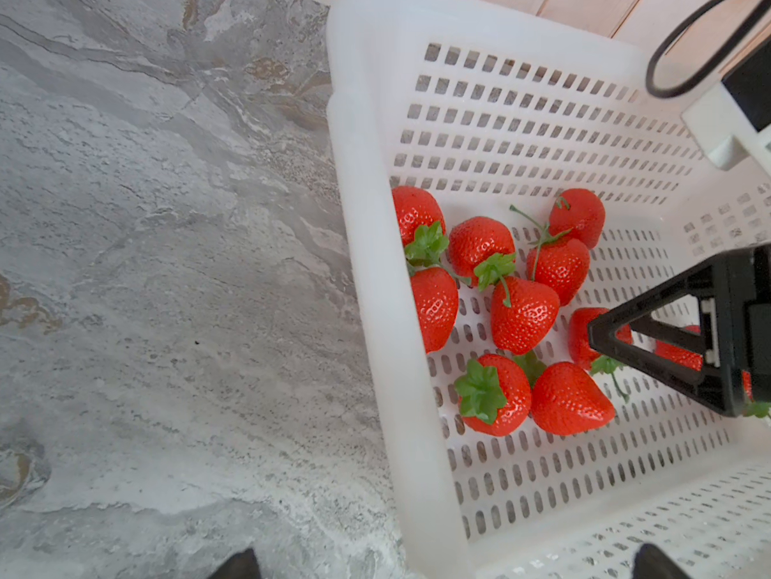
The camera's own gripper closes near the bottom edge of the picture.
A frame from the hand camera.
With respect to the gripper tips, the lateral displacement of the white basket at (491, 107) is 0.024 metres right.
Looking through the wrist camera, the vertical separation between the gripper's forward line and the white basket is 0.081 metres up.
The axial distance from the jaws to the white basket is 0.180 metres.
